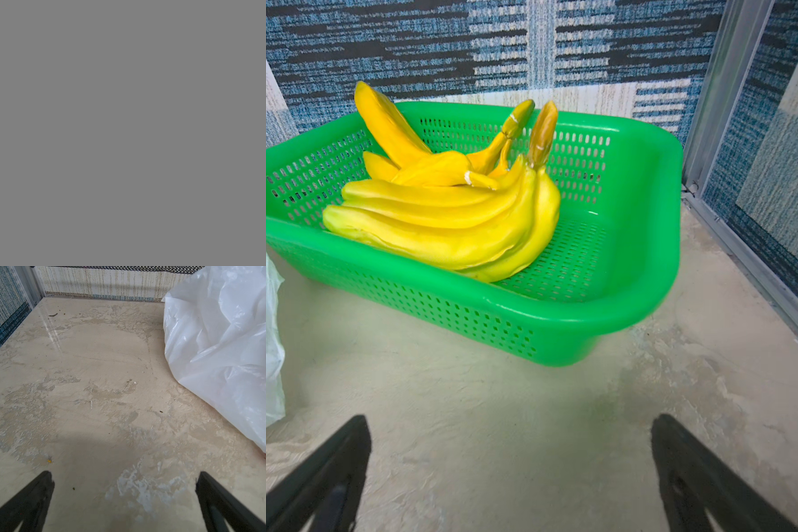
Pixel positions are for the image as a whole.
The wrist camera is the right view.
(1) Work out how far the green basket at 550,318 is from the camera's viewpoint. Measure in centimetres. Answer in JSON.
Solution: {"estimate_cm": 14.4}
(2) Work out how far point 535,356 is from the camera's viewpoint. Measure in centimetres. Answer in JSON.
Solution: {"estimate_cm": 21.8}
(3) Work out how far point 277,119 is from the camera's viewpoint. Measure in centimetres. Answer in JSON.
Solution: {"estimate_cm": 38.9}
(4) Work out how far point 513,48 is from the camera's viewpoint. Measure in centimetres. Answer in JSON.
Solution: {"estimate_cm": 37.9}
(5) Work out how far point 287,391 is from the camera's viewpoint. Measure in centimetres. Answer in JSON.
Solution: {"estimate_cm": 21.3}
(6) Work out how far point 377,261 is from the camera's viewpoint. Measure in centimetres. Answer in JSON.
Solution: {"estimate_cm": 17.4}
